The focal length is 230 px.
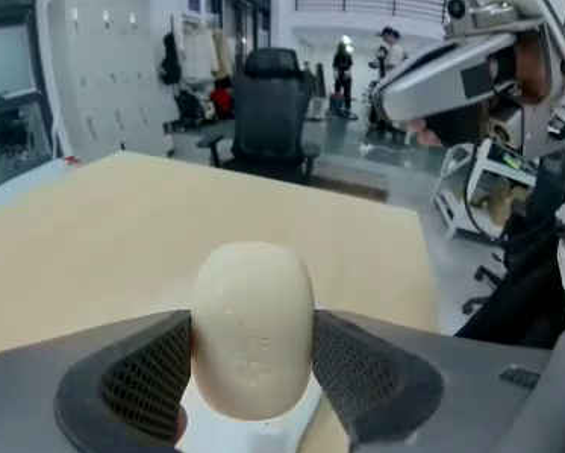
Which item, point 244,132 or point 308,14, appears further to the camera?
point 308,14

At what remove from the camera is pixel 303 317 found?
0.317 feet

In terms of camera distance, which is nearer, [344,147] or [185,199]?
[185,199]

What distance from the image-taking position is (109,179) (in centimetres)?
52.6

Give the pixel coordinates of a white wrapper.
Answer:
(244,452)

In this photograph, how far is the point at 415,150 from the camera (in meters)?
2.536

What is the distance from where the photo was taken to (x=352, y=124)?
10.787 feet

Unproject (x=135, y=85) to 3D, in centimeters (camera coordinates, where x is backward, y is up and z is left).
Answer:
(-157.2, 127.3, 131.1)

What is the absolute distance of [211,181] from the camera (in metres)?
0.552

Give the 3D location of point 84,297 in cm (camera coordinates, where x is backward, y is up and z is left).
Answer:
(-24.5, -10.8, 27.1)

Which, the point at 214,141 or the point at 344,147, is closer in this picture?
the point at 214,141

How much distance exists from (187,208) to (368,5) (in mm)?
7745

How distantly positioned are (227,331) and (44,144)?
2.825 m

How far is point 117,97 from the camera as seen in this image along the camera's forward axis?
1.451 m

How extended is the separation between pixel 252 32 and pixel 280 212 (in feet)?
19.727

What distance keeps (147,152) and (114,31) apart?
1178mm

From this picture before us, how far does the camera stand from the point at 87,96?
1.200 metres

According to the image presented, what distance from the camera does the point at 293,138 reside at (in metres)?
1.304
